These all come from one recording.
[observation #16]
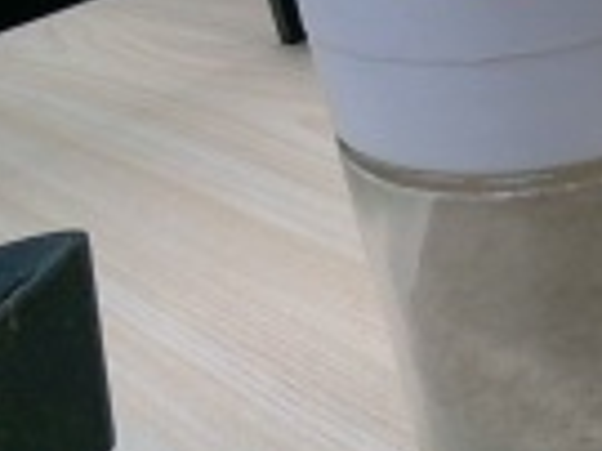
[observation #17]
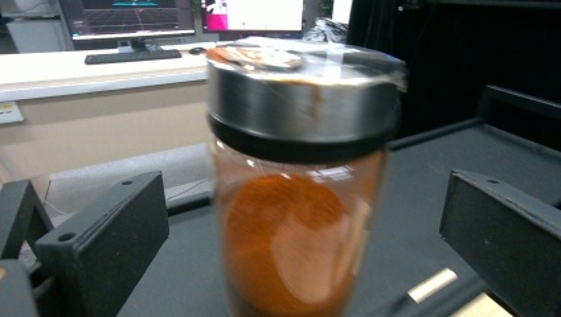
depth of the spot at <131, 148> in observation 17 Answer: Estimated at 1357 millimetres.
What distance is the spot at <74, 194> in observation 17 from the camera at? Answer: I'd say 1629 millimetres.
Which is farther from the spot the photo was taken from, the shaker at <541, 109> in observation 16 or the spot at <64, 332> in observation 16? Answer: The shaker at <541, 109> in observation 16 sits farther back.
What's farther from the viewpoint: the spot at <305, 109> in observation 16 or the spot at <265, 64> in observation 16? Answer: Probably the spot at <265, 64> in observation 16.
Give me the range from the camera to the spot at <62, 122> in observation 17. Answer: 1147 millimetres.
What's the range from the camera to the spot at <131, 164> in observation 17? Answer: Estimated at 1931 millimetres.
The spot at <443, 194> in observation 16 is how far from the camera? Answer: About 128 millimetres.
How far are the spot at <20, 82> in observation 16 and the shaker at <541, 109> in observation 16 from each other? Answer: Just about 427 millimetres.
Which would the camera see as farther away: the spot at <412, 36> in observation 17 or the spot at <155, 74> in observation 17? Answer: Looks like the spot at <155, 74> in observation 17.
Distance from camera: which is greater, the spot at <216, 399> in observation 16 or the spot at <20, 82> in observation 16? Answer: The spot at <20, 82> in observation 16 is further.
